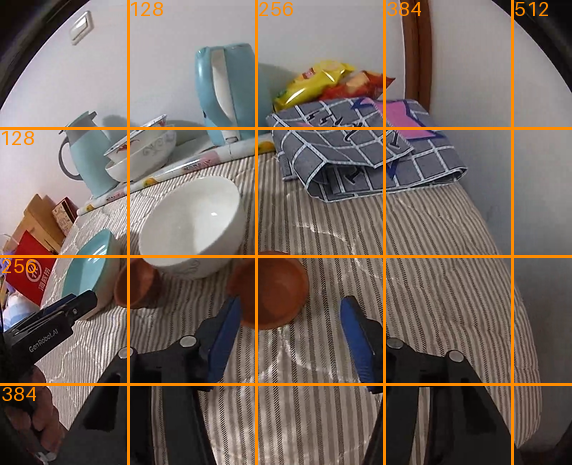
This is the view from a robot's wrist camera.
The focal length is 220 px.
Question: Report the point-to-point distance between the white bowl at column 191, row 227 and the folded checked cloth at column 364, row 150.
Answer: Looks like 0.247 m.

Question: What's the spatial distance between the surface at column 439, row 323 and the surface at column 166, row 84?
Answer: Roughly 0.675 m.

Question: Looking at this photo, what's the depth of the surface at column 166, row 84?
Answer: I'd say 0.371 m.

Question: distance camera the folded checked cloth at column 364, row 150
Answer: About 0.268 m.

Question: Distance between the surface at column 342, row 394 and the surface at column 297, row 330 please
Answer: 0.069 m

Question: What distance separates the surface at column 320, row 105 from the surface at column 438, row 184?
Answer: Approximately 0.213 m.

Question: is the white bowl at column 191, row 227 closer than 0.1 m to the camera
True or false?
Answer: false

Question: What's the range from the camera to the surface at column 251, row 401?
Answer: Maybe 0.145 m.

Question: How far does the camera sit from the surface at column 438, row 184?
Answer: Looks like 0.253 m.

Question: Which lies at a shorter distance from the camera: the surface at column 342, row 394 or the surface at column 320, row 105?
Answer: The surface at column 342, row 394 is closer.

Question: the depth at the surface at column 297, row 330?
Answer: 0.180 m, roughly.

